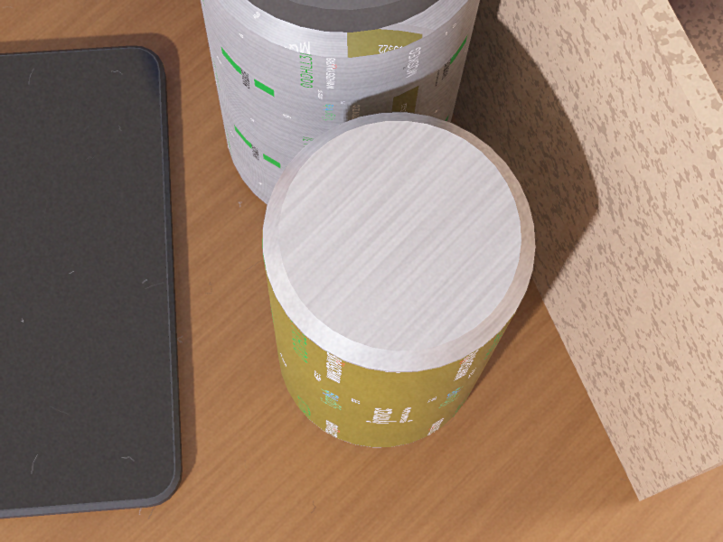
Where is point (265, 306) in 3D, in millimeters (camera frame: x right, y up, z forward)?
(-32, -12, 423)

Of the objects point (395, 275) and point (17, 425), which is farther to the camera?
point (17, 425)

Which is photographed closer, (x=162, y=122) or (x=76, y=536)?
(x=76, y=536)

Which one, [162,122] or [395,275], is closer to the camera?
[395,275]

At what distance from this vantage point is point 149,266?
1.370 feet

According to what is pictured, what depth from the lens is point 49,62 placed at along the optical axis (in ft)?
1.436

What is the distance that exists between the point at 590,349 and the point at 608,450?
3.9 centimetres

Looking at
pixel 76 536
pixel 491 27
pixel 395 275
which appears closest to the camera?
pixel 395 275

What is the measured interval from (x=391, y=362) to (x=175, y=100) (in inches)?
7.20

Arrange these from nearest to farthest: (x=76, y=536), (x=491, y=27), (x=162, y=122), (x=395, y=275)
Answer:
(x=395, y=275) < (x=491, y=27) < (x=76, y=536) < (x=162, y=122)

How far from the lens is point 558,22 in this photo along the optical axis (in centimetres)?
31.6

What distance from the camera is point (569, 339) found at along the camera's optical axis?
1.357 feet

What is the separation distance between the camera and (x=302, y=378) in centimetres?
35.5

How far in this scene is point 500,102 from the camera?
0.388m

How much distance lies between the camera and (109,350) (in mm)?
409

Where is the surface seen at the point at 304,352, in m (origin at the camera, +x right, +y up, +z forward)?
(-0.014, -0.021, 0.319)

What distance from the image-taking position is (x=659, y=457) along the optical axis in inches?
14.63

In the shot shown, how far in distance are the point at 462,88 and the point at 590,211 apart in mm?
92

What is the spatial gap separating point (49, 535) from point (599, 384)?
0.180 meters

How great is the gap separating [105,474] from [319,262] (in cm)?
13.7

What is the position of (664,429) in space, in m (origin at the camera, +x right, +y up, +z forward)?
(0.085, -0.045, 0.357)

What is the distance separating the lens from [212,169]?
437 mm

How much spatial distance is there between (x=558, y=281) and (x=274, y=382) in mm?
98
